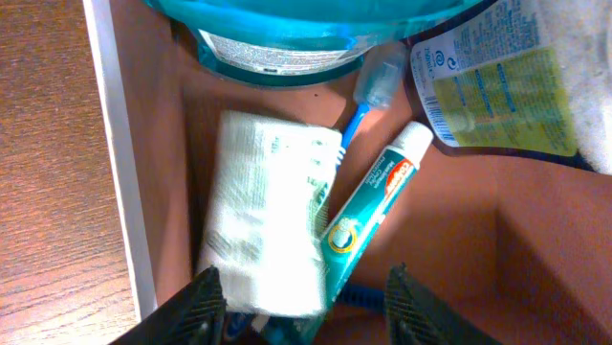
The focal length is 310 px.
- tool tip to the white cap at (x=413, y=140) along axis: 9.0 centimetres
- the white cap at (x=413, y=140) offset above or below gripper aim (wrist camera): up: 1.4 centimetres
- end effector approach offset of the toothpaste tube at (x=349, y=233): 6.3 centimetres
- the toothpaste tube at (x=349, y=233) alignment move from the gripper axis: right: 2.3 centimetres, down: 2.8 centimetres
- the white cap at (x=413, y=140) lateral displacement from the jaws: right: 5.9 centimetres
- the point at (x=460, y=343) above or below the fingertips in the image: below
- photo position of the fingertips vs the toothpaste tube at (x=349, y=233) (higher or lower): lower
